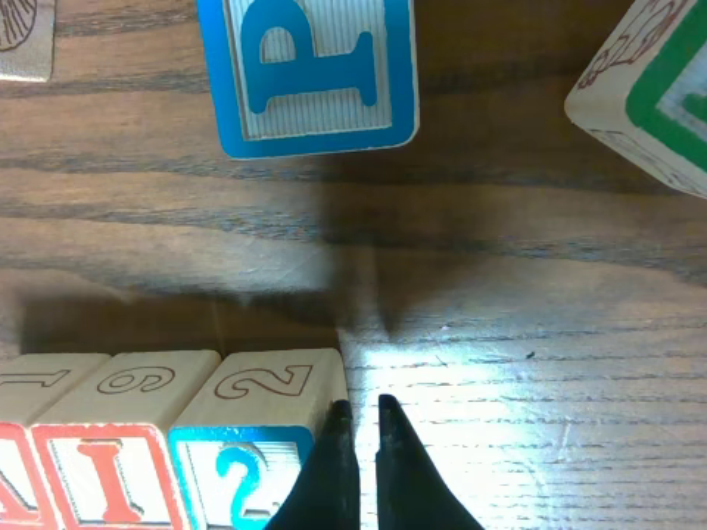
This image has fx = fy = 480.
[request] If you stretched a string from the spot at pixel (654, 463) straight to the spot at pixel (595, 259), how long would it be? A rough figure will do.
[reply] 2 in
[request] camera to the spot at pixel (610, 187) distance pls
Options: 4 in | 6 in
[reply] 4 in
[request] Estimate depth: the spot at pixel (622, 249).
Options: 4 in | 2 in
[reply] 4 in
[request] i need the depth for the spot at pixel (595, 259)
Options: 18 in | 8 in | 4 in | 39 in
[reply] 4 in
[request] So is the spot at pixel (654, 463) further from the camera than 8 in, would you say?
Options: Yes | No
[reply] No
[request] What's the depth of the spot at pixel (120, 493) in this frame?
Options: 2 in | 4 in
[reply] 4 in
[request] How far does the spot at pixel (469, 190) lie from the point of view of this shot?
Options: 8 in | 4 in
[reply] 4 in
